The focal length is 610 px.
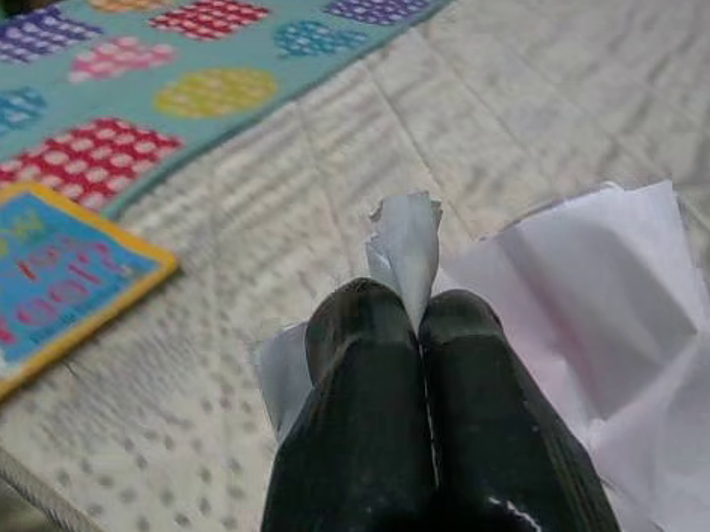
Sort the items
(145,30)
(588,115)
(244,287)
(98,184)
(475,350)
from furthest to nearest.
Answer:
(145,30) → (588,115) → (98,184) → (244,287) → (475,350)

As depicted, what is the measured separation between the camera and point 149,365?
390mm

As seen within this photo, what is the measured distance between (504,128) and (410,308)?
1.854 feet

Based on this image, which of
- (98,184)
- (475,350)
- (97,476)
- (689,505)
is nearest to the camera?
(475,350)

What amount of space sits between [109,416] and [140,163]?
287mm

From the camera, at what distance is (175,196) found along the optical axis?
21.20 inches

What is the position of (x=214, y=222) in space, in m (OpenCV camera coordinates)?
(-0.116, -0.036, 0.508)

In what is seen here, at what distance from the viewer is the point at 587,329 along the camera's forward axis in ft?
0.377

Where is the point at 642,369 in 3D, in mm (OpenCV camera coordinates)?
(53, 19, 112)

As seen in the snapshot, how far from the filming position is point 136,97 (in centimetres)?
68.3

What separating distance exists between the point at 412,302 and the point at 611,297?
4.6 centimetres

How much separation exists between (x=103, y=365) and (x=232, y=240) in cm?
14.3

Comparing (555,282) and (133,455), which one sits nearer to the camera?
(555,282)

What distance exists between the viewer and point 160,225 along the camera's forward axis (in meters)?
0.507

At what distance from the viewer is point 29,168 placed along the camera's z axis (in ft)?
1.866

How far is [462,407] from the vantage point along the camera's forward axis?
0.218ft

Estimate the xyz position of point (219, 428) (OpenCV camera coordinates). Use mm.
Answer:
(-79, 95, 352)

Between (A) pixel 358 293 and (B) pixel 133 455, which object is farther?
(B) pixel 133 455

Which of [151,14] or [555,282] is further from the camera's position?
[151,14]

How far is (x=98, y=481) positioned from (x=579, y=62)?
0.685 metres

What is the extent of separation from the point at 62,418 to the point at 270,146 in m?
0.327

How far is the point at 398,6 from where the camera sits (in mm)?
894

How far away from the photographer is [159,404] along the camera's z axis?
36.6 centimetres
